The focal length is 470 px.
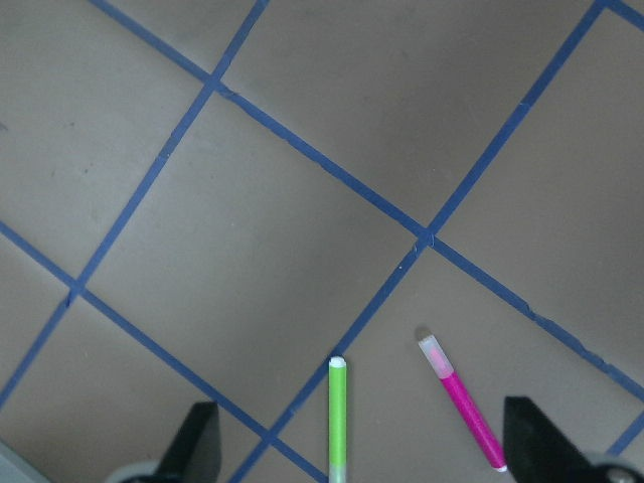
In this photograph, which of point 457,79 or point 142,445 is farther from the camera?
point 142,445

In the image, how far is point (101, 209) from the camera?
17.80 inches

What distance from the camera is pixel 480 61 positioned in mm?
395

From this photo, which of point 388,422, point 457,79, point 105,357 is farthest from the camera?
point 105,357

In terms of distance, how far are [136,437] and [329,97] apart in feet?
1.244

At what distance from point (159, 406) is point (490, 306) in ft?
1.078

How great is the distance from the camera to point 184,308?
17.65 inches

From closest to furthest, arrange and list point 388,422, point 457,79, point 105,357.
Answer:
point 457,79
point 388,422
point 105,357

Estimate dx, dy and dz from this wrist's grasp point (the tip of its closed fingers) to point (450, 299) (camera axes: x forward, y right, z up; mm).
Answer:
(253, 100, 7)

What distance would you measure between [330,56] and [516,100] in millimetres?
163

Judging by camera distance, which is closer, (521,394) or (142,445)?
(521,394)

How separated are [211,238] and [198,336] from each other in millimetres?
95

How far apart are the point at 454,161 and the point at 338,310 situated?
0.167 metres

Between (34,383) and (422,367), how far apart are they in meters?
0.390

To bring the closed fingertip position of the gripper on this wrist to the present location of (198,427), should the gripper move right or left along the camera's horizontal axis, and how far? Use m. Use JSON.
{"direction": "left", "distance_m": 0.046}

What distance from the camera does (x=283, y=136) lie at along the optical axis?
423 mm

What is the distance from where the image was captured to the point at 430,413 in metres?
0.424

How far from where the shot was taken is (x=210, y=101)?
0.429m

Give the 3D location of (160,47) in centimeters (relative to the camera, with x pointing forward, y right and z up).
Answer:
(43.1, -15.1, 17.9)

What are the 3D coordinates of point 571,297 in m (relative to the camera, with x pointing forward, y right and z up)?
(0.399, 0.211, -0.048)

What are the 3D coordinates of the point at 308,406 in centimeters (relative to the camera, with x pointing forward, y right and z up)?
(43.9, -1.5, -15.4)

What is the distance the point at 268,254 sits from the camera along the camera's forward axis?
1.421 ft

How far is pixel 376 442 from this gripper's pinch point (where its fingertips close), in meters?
0.303

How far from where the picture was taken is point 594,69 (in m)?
0.383

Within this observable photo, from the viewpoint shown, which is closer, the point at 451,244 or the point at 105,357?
the point at 451,244

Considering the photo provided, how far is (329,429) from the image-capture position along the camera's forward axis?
427mm

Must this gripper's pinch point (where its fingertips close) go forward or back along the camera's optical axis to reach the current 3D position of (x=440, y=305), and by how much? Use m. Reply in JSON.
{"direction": "forward", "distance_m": 0.255}
